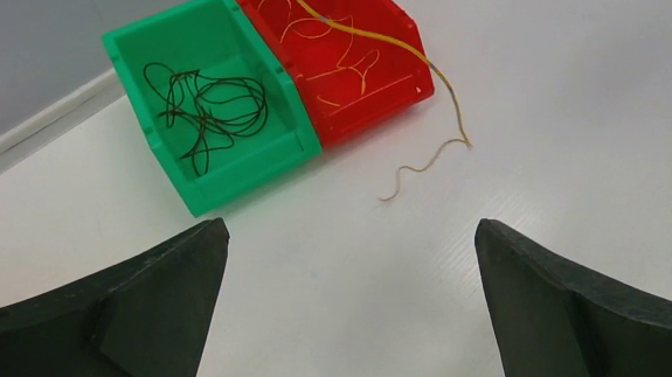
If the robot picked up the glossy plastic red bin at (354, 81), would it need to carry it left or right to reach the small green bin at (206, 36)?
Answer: Left
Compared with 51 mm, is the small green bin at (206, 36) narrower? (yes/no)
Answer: No
